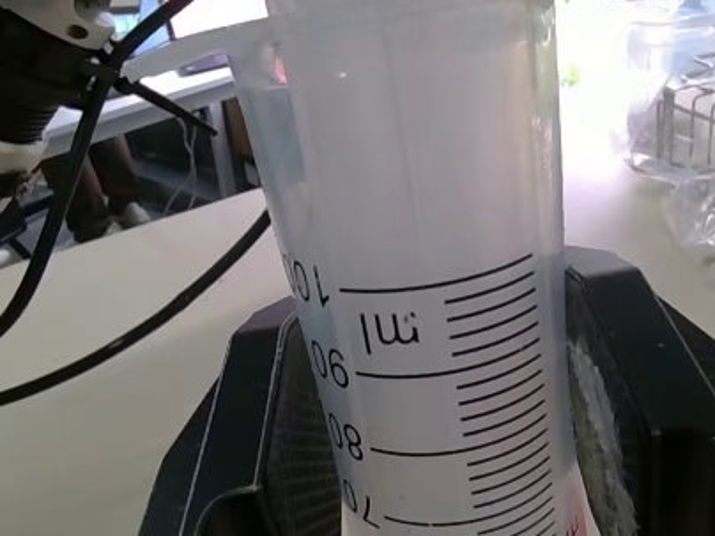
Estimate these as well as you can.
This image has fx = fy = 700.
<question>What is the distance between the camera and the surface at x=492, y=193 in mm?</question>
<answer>I'd estimate 72 mm.</answer>
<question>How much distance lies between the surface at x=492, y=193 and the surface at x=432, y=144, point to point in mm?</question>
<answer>Around 8 mm.</answer>
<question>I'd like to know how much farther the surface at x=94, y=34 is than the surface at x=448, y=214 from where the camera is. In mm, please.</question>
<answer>Depth difference is 146 mm.</answer>
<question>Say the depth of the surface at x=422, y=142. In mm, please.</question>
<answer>70 mm or so.</answer>
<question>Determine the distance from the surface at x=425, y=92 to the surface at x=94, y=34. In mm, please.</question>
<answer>Looks like 182 mm.</answer>
